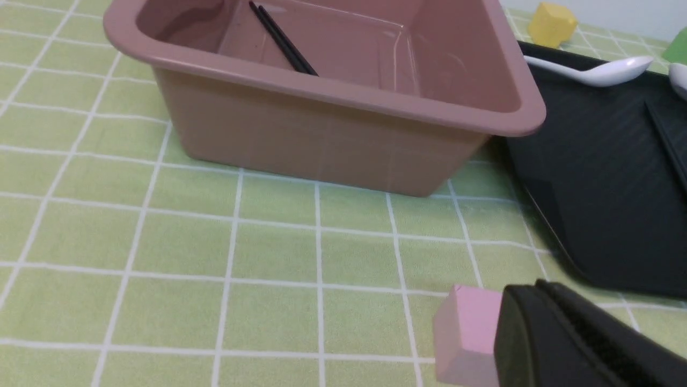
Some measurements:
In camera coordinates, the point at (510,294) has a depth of 11 centimetres.
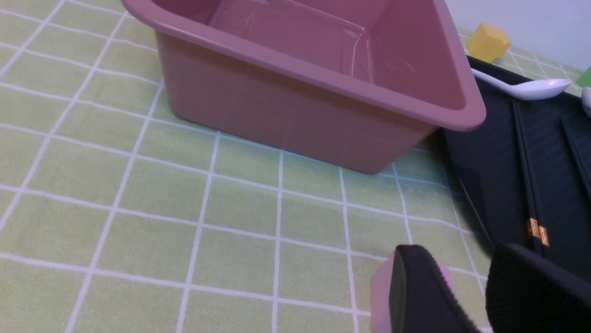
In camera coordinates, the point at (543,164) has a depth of 42 centimetres.
